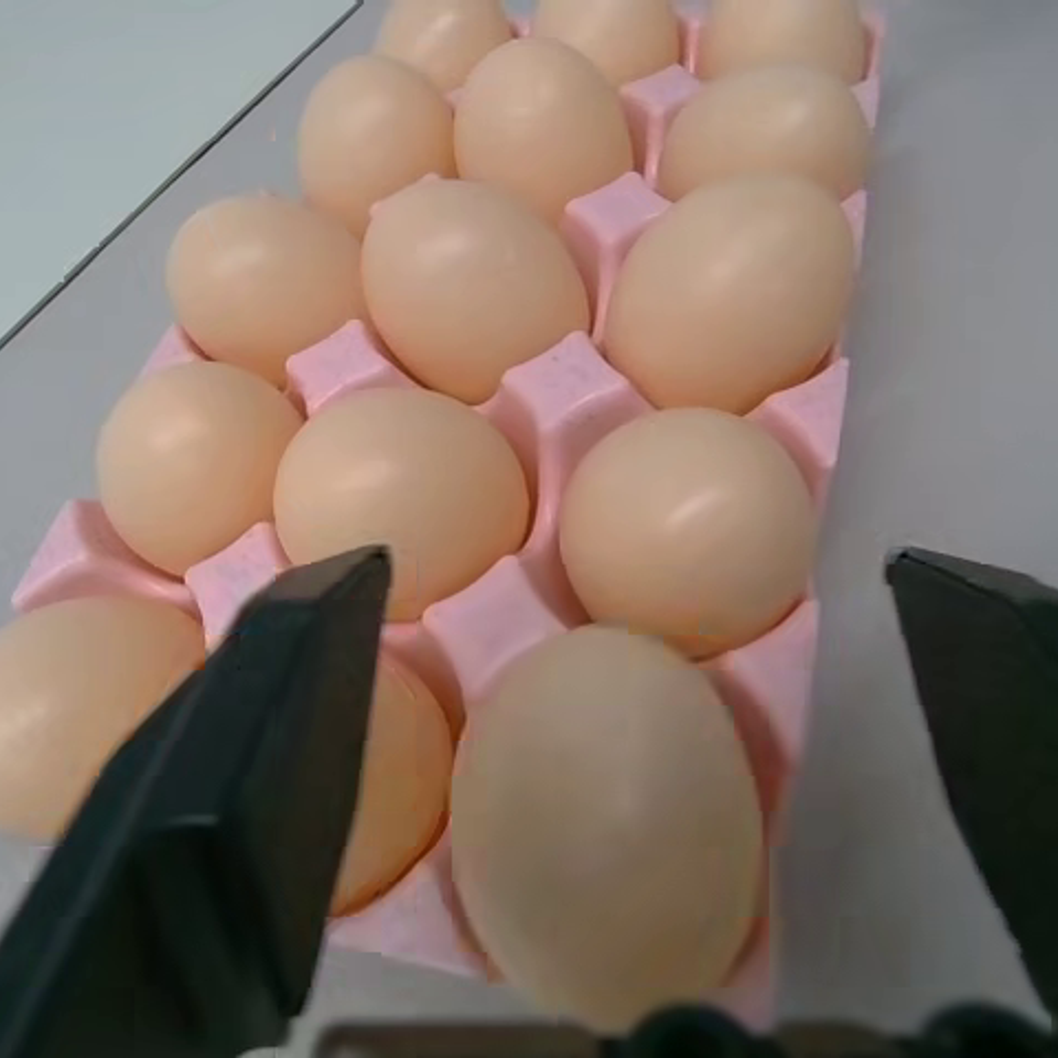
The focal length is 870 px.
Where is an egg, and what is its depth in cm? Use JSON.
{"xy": [607, 816], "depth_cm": 9.1}
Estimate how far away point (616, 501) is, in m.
0.12
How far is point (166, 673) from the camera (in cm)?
13.7
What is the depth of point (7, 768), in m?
0.12
